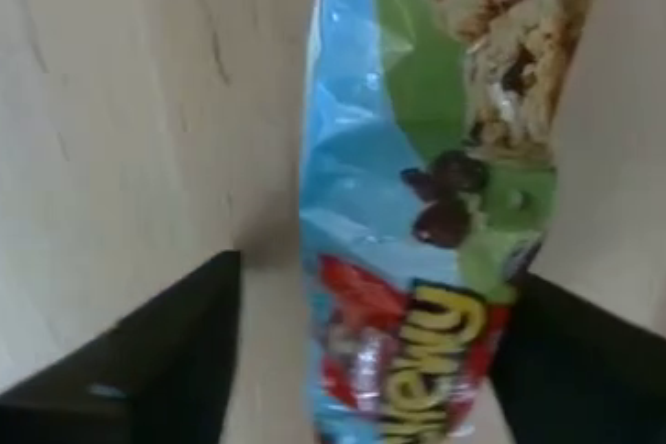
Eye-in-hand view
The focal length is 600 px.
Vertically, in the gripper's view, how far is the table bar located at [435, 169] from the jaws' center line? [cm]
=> Go 3.0 cm up.
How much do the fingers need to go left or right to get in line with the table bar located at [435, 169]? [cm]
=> My estimate is 0.7 cm to the right.
